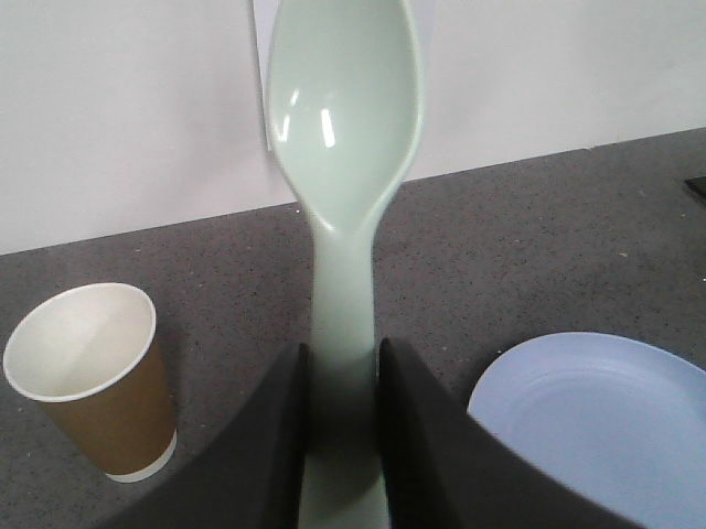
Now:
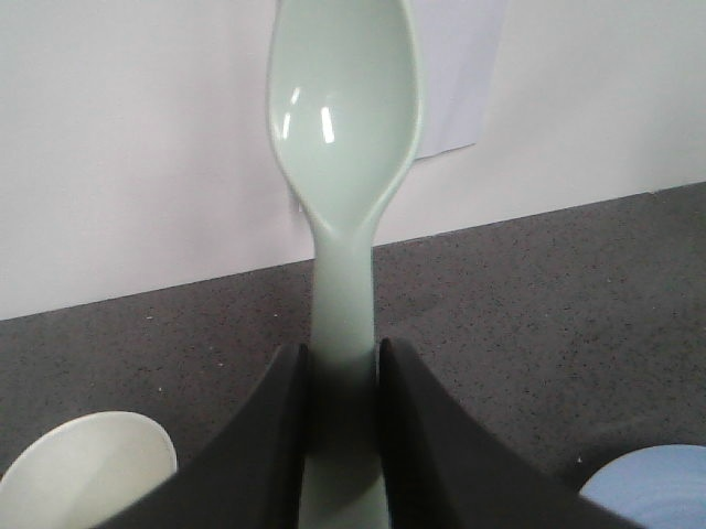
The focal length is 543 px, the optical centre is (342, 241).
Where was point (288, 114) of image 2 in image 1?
moved
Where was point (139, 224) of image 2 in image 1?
[128, 166]
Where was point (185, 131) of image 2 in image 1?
[168, 80]
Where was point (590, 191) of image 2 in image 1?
[531, 146]
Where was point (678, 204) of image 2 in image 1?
[610, 158]
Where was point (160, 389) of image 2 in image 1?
hidden
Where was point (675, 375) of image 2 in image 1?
[588, 288]
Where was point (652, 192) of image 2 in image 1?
[587, 148]
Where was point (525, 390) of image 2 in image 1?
[459, 301]
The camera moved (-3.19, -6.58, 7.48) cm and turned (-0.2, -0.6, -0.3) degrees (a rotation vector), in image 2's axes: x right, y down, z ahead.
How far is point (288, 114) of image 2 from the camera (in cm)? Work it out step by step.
Same point in image 1: it moved, so can't triangulate
Depth ≈ 12.6 cm
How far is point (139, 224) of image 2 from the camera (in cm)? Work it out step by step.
Same point in image 1: (128, 166)
Lens distortion: small
Corrected for the turn = (128, 166) rotated by (0.2, 0.6, 0.3) degrees = (135, 163)
Shift in y = 163 - 224 = -61 px
Pixels from centre = 163 - 241 = -78 px
Depth = (focal length * move down - pixels from centre * move ahead) / shift = (543 * (-6.58) - (-78) * 7.48) / (-61) = (-3572.94 - (-583.44)) / (-61) = -2989.5 / (-61) = 49.0 cm
